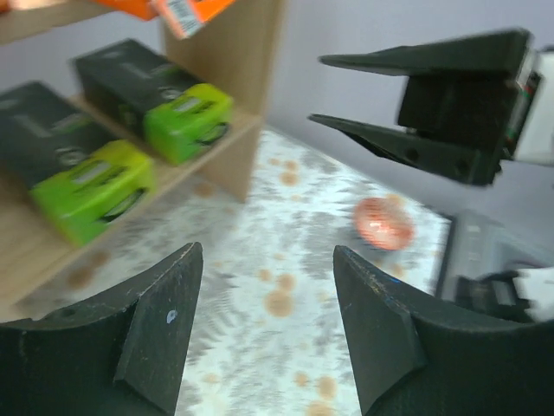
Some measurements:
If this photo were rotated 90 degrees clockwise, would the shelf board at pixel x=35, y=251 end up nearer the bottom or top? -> top
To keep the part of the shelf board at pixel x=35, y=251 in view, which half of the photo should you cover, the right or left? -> right
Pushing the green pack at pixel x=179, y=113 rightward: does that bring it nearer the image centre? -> yes
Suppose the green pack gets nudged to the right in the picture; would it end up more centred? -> yes
